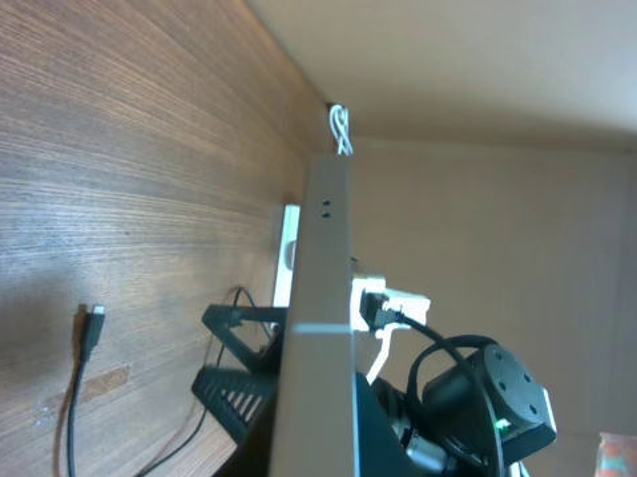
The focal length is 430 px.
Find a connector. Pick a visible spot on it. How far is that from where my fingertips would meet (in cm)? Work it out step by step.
Where the fingertips would meet: pixel (319, 392), depth: about 9.5 cm
Connector: pixel (93, 320), depth: about 30.7 cm
Forward = object depth - fingertip depth = 30.7 - 9.5 = 21.2 cm
Right of the fingertips: about -16.4 cm
Down from the fingertips: about 2.4 cm
Straight-line distance = sqrt(forward^2 + right^2 + down^2) = sqrt(21.2^2 + (-16.4)^2 + 2.4^2) = 26.9 cm
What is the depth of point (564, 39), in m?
0.495
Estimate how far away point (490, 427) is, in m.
0.263
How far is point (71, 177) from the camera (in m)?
0.277
